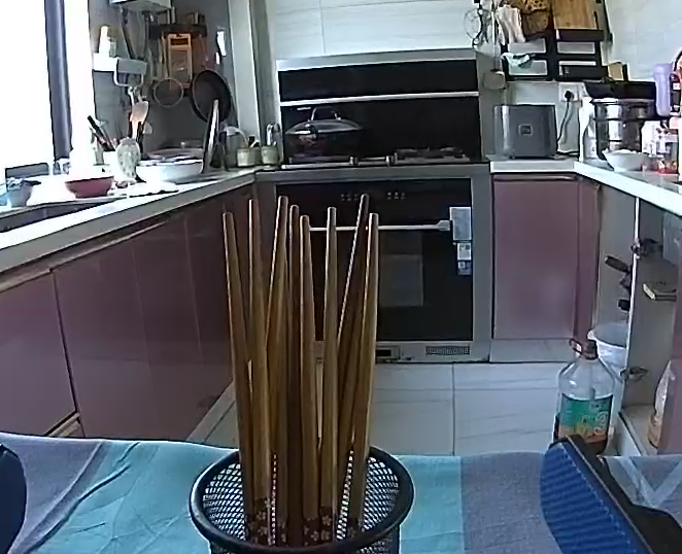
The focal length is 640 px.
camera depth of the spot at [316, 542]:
25 cm
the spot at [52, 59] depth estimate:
223 cm
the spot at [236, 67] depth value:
288 cm
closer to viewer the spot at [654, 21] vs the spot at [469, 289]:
The spot at [654, 21]
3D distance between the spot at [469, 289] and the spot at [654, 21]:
125 cm
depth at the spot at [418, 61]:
268 cm
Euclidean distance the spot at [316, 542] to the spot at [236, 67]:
290 cm
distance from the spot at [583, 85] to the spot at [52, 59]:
229 cm
